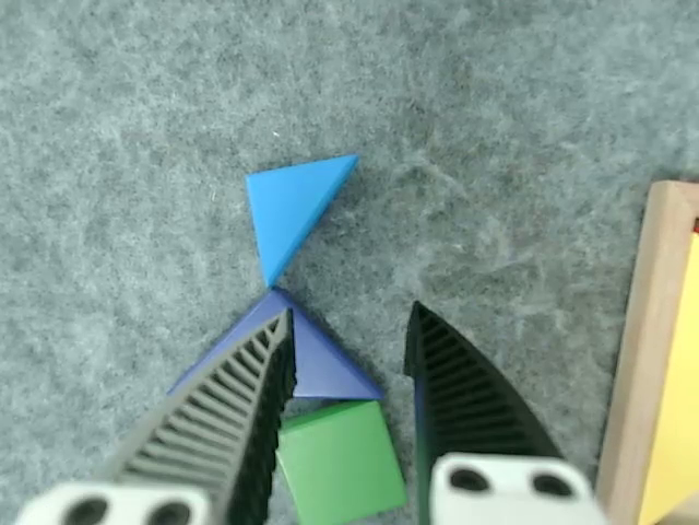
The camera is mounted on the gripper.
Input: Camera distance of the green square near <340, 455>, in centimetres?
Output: About 14.9 cm.
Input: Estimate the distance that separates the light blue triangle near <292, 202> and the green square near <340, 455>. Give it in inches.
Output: 3.0 in
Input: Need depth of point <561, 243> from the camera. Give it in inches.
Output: I'd estimate 6.1 in.
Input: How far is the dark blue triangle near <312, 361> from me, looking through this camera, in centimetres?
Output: 14.8 cm.
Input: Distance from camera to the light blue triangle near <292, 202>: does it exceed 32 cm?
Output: no
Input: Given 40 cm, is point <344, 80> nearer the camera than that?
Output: yes
